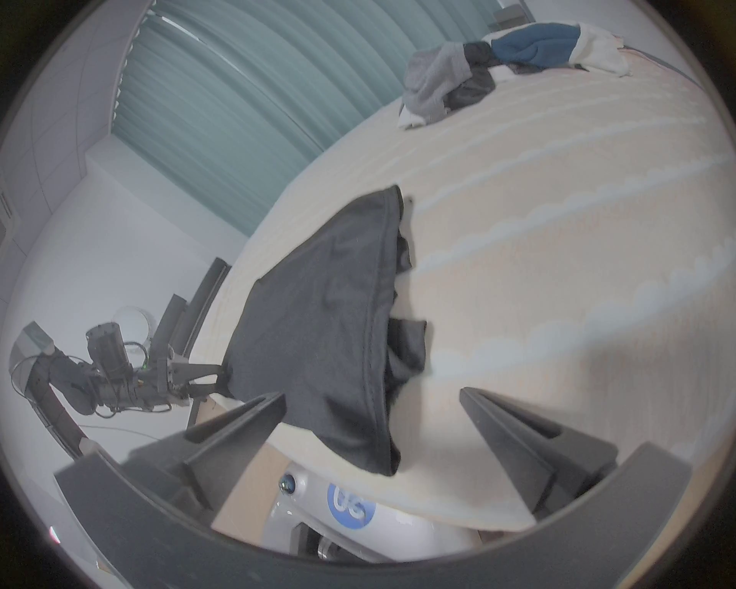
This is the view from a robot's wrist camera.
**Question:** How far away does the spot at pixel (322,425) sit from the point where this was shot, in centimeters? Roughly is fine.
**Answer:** 11cm

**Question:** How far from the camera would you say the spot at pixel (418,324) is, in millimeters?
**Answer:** 115mm

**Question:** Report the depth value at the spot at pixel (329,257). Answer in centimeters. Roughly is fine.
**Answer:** 21cm

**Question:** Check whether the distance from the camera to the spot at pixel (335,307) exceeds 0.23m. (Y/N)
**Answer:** N

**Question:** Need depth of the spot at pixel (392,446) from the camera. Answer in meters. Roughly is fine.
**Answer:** 0.09m

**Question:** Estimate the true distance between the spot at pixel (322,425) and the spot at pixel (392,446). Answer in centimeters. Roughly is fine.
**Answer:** 5cm

